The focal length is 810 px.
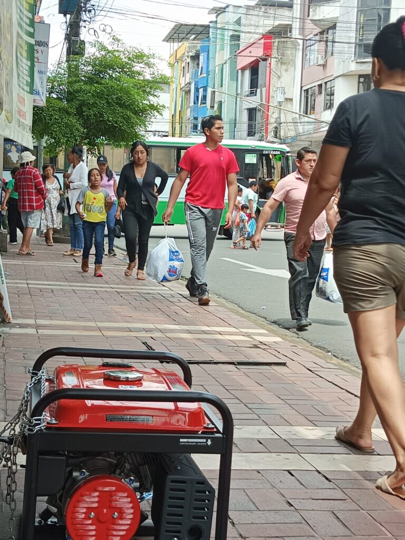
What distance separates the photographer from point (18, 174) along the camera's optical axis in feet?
50.3

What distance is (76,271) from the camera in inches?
512

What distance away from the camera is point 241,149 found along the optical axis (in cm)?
3075

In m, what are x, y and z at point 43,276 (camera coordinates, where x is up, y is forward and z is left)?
(-0.09, 11.93, 2.33)

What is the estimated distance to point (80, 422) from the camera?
7.91ft

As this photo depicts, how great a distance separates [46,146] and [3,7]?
55.8 feet

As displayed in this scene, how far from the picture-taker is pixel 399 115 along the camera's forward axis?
3.67 m

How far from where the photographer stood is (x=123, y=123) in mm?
21750

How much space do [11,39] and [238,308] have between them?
5.30 m

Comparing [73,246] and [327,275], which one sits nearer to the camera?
[327,275]

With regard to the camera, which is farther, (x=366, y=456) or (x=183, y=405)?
(x=366, y=456)

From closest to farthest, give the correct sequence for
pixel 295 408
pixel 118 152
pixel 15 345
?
pixel 295 408 < pixel 15 345 < pixel 118 152

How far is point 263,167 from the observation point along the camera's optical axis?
3094 centimetres

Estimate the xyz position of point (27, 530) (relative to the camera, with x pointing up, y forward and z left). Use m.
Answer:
(-0.77, 2.39, 0.51)

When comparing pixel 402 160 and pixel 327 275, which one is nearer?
pixel 402 160

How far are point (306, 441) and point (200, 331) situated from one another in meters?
3.55

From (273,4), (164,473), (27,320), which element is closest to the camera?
(164,473)

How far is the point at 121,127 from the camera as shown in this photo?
2178cm

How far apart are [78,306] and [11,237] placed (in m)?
10.6

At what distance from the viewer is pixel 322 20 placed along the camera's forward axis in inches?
1912

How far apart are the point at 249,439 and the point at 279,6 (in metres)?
61.3

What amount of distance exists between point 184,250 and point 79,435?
17505 millimetres

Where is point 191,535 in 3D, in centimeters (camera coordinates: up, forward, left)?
(-82, 252, 4)
